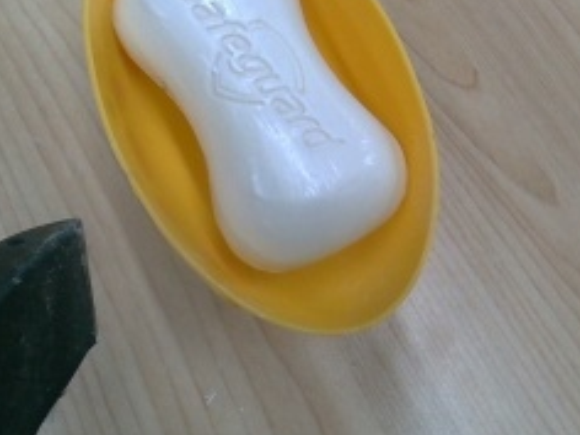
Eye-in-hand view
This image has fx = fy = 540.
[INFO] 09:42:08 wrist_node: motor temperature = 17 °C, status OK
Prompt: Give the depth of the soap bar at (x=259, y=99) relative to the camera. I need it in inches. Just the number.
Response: 5.1

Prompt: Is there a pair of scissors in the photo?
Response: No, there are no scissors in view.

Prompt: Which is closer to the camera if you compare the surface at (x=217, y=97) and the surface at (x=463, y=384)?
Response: surface at (x=217, y=97)

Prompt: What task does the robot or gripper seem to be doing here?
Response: It seems to be picking up a bar of soap from a dish or placing it there.

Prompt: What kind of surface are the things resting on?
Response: They are on a light surface with a wood grain pattern.

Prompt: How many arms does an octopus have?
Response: An octopus has eight arms.

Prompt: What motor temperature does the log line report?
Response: The log line reports a motor temperature of 17 °C.

